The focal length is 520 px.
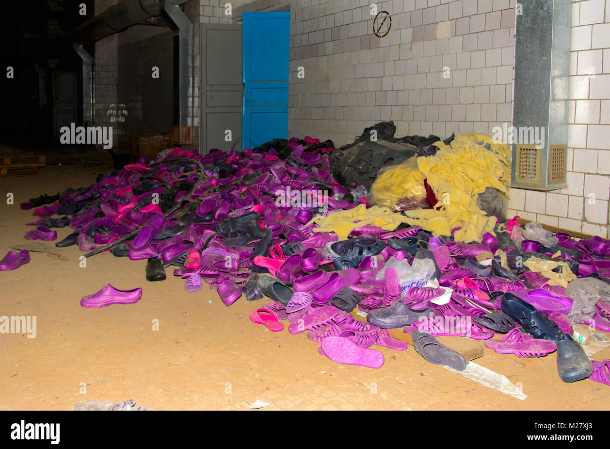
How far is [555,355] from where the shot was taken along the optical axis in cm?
257

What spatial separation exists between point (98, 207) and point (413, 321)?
3926 mm

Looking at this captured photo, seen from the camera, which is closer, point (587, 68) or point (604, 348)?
point (604, 348)

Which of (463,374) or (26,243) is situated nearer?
(463,374)

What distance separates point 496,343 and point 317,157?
12.2ft

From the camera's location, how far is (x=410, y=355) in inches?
100

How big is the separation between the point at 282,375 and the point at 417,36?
4940mm

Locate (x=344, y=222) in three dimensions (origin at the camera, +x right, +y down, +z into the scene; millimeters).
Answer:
(304, -15, 3965)

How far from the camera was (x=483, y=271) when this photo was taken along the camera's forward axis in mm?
3400

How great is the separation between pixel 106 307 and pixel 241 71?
277 inches

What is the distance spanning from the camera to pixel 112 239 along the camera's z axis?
4.60 meters

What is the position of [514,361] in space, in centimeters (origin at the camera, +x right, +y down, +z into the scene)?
(100, 65, 247)

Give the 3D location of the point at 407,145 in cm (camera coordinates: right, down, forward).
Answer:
(102, -79, 514)

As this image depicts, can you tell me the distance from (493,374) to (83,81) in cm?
1540

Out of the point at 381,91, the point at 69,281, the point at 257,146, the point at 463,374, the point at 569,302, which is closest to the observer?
the point at 463,374

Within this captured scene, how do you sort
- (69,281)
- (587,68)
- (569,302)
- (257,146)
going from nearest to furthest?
(569,302) → (69,281) → (587,68) → (257,146)

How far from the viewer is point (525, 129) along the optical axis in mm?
4700

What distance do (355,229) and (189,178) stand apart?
2.43 meters

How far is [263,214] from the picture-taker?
177 inches

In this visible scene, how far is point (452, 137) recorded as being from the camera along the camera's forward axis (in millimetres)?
5408

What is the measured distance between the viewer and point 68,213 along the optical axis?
5935 mm

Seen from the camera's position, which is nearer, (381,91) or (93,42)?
(381,91)

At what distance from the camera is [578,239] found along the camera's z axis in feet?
14.9
